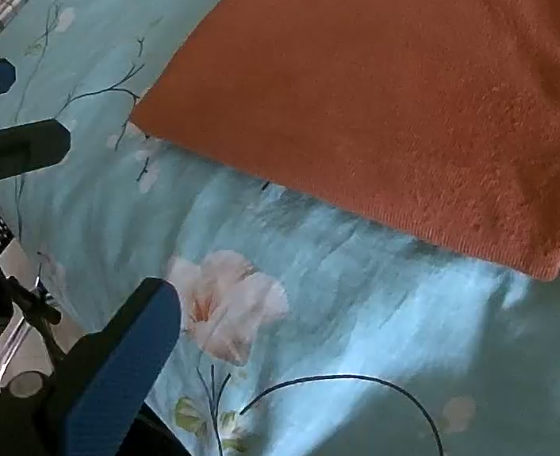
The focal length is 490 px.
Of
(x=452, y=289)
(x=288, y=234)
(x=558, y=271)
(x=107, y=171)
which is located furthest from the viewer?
(x=107, y=171)

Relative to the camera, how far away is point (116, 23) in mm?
368

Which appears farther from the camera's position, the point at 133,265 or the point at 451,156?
the point at 133,265

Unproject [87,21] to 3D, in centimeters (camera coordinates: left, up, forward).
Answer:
(18.4, 17.4, 39.2)

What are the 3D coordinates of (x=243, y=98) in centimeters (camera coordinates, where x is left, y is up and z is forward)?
(1.9, 6.1, 23.0)

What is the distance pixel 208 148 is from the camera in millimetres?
234

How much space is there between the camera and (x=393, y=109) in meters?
0.19

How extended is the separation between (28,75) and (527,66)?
1.307 feet

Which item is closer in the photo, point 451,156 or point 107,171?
point 451,156

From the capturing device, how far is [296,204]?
0.22 meters

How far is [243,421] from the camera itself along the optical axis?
0.20 metres

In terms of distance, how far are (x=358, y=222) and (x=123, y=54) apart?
0.774 feet

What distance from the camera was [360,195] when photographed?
0.19 m

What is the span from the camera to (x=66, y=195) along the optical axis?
28.0cm

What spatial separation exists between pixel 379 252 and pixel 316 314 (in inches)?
1.43

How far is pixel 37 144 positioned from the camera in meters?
0.17

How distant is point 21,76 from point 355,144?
1.135 ft

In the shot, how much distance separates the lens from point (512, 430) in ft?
0.48

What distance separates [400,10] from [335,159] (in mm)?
90

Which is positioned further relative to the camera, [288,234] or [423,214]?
[288,234]

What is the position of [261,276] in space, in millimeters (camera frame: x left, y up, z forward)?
(8, -21, 211)

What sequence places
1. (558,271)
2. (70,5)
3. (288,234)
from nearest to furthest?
(558,271) < (288,234) < (70,5)

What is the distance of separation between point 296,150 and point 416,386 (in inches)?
4.26
